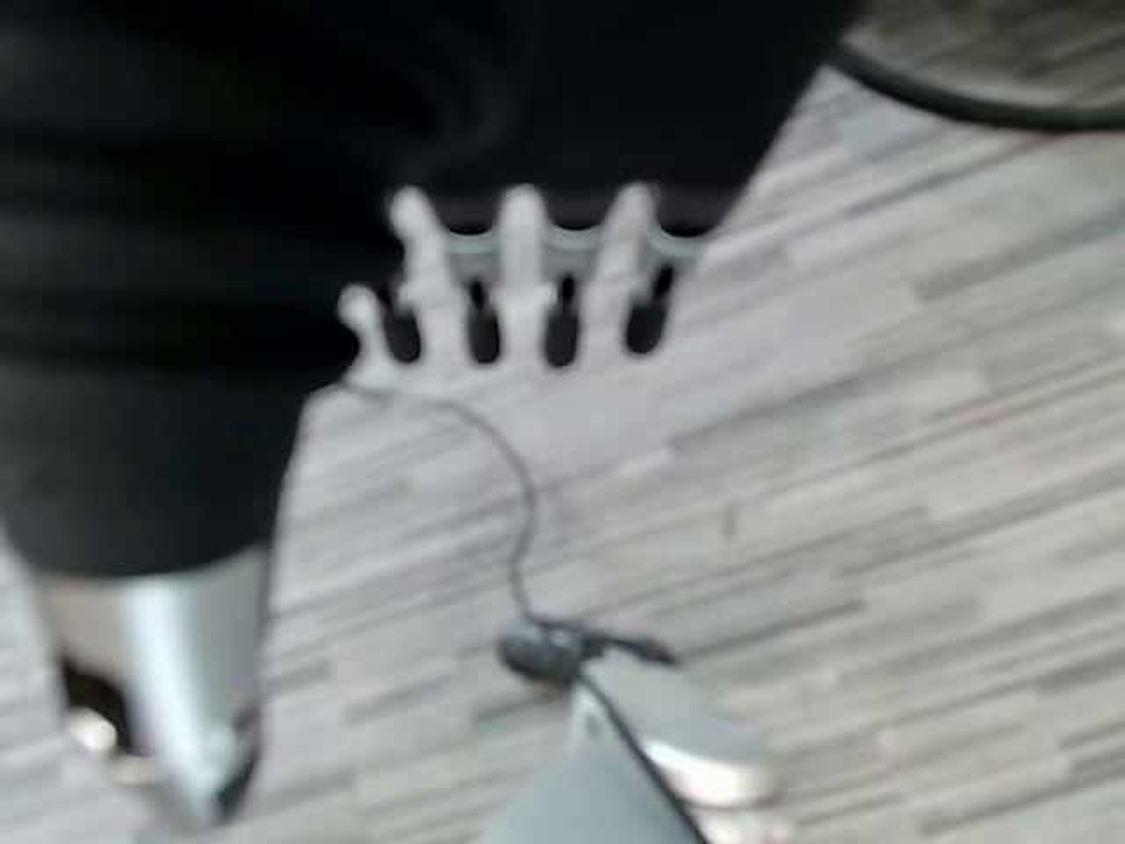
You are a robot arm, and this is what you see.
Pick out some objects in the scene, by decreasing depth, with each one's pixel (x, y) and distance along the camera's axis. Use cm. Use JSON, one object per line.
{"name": "black cable", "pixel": [851, 60], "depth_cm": 64.8}
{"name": "black plastic part", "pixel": [552, 653], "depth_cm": 57.8}
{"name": "black plastic part", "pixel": [401, 329], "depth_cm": 13.9}

